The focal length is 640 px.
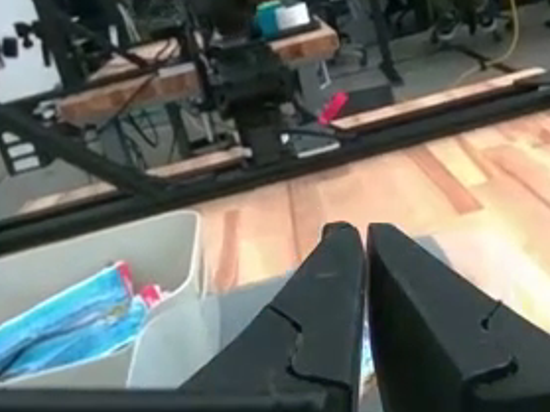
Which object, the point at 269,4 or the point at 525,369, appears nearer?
the point at 525,369

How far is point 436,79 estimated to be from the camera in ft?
13.835

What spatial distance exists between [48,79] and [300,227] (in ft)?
5.486

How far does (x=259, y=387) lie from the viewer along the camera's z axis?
0.060 metres

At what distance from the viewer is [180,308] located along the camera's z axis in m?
0.369

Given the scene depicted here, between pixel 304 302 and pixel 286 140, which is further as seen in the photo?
pixel 286 140

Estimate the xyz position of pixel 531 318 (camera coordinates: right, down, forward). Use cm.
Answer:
(16.1, 7.0, 40.1)

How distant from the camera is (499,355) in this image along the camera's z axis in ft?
0.211

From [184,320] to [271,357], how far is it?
0.311m

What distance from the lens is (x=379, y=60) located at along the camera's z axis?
193.38 inches

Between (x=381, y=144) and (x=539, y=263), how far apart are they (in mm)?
317

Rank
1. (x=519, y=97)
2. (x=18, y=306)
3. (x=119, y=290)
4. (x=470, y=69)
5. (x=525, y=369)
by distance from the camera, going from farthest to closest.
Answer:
(x=470, y=69) > (x=519, y=97) > (x=18, y=306) > (x=119, y=290) > (x=525, y=369)

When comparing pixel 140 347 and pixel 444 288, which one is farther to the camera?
pixel 140 347

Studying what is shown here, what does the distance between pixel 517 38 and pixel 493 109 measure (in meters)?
4.256

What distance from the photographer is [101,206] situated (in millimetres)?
780

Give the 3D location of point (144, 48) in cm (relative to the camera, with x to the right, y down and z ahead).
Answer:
(-40.9, -50.1, 203.2)

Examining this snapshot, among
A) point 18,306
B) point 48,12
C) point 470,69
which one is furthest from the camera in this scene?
point 470,69

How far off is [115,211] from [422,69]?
4.082 m

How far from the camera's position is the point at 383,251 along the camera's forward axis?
3.65 inches

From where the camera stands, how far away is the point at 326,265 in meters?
0.088

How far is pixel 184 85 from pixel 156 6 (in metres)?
1.168

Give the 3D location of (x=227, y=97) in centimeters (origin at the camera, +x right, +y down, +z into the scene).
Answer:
(-5.1, -12.0, 70.4)

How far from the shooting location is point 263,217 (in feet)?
2.178
